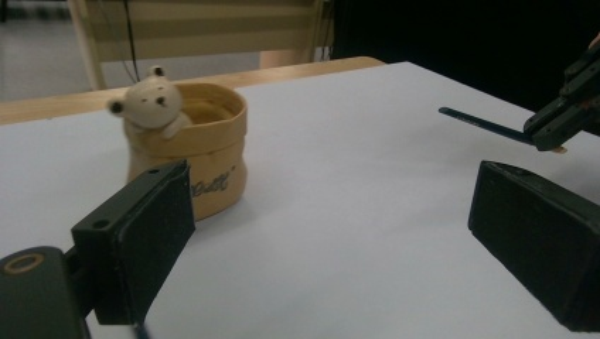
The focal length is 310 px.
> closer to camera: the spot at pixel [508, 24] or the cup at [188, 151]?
the cup at [188, 151]
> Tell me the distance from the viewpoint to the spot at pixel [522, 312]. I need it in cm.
19.4 centimeters
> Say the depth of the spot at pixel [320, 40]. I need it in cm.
187.0 centimeters
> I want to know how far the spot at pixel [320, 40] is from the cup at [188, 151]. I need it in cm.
187.2 centimeters
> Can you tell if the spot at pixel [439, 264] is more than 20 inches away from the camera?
nope
